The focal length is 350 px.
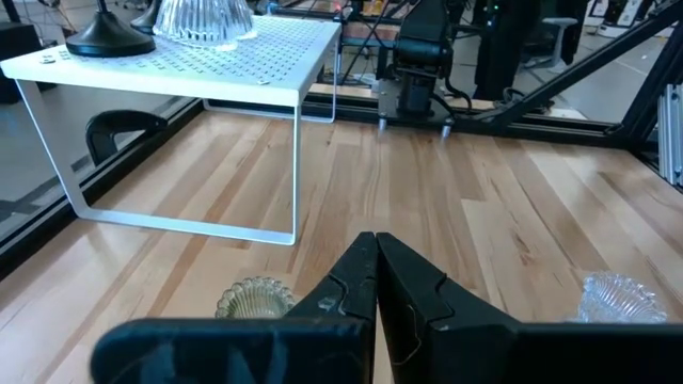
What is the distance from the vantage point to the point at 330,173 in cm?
46.0

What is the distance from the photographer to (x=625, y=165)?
0.540m

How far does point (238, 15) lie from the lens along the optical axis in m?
0.381

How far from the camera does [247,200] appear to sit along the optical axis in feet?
1.309

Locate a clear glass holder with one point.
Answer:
[203, 16]

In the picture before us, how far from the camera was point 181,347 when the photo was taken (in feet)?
0.115

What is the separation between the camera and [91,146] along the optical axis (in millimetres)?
438

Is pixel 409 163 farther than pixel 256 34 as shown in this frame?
Yes

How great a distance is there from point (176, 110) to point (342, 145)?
0.270 m

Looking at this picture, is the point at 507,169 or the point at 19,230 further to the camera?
the point at 507,169

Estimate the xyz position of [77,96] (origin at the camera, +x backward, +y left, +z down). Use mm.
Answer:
(-2823, 2199, -822)

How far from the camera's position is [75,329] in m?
0.254

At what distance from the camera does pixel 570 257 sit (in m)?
0.357

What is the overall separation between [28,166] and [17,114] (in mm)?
867

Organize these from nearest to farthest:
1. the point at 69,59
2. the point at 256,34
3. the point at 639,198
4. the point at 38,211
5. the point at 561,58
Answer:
the point at 69,59
the point at 38,211
the point at 256,34
the point at 639,198
the point at 561,58

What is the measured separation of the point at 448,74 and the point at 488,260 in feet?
1.086

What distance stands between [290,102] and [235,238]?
6.21 inches

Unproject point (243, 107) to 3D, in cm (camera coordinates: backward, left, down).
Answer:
(-61.4, 17.8, -15.8)
